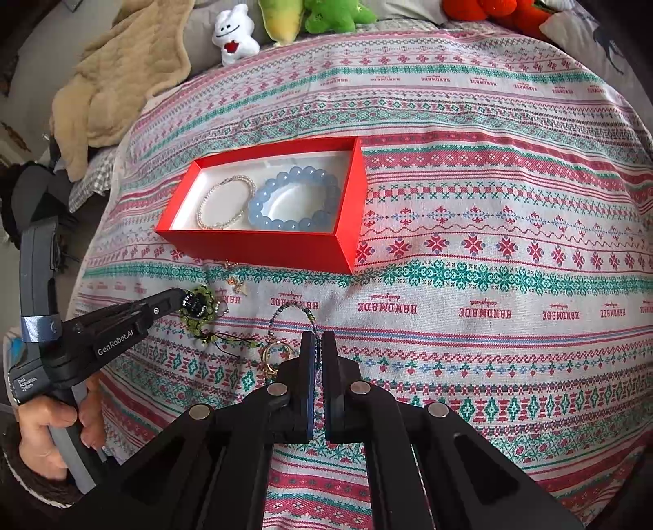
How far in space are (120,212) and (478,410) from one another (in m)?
0.543

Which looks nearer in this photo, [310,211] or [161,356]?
[310,211]

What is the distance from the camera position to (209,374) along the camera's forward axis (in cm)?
19.5

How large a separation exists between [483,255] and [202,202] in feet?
0.835

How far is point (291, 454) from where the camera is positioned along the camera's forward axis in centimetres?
13.5

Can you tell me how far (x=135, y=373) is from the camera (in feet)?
0.690

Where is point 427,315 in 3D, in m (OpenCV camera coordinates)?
(0.073, 0.027, 0.157)

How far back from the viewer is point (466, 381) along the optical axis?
0.446 feet

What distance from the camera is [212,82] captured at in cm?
36.9

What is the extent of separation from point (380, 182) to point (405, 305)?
4.67 inches

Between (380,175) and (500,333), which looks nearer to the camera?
(500,333)

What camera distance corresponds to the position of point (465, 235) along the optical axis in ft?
0.532

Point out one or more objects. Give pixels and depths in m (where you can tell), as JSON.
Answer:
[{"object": "red box", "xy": [261, 246], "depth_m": 0.179}, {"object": "beige blanket", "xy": [118, 69]}, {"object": "green bead bracelet", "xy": [200, 307]}, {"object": "thin beaded bangle", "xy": [294, 314]}, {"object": "blue bead bracelet", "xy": [295, 200]}, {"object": "pearl bracelet", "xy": [224, 201]}]

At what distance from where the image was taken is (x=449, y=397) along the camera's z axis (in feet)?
0.440

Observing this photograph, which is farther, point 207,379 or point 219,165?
point 219,165

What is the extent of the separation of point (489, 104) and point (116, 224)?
1.973 feet

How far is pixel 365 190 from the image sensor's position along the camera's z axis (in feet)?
0.691

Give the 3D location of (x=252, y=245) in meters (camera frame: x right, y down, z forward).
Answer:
(-0.050, -0.022, 0.180)
